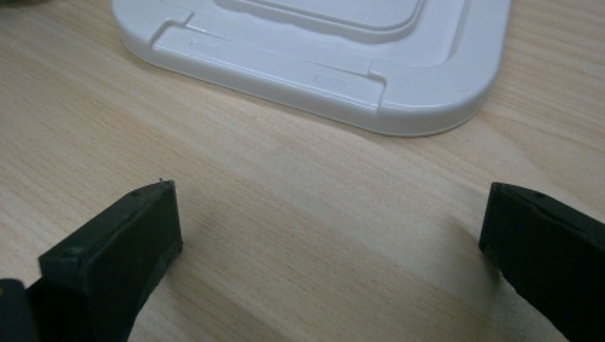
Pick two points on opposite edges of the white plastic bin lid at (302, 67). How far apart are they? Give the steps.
True size ≈ 13.1 cm
Endpoints: (164, 67), (498, 67)
Size in pixels = 498 - 164 = 334 px
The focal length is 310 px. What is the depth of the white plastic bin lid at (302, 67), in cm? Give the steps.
Depth = focal length × true size / size in pixels = 310 × 13.1 / 334 = 12.2 cm
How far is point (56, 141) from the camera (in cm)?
11.5
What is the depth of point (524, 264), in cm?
7.1
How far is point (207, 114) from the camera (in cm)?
12.0
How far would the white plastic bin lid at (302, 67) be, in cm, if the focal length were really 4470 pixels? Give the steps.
Depth = focal length × true size / size in pixels = 4470 × 13.1 / 334 = 175.3 cm
